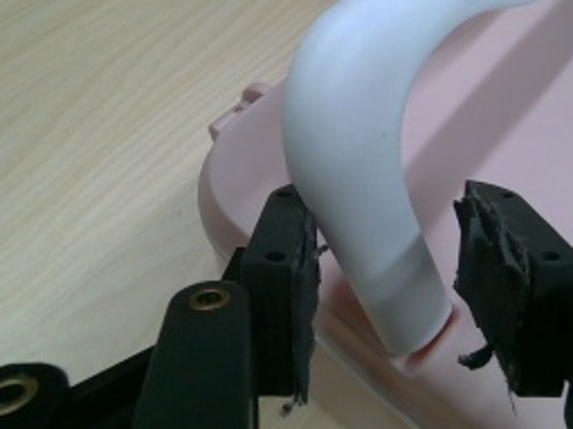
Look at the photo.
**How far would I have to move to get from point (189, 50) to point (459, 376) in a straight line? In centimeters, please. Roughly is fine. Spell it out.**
twenty-nine centimetres

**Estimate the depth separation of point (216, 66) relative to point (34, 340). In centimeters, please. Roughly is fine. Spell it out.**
eight centimetres

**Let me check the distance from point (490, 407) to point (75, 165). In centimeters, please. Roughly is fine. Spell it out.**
twenty-six centimetres

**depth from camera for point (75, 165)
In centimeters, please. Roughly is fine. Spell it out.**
twenty-nine centimetres

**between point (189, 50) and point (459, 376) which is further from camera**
point (189, 50)

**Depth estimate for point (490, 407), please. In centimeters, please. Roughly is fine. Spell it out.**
eleven centimetres

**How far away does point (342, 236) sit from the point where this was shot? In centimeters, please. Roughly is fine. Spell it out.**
nine centimetres

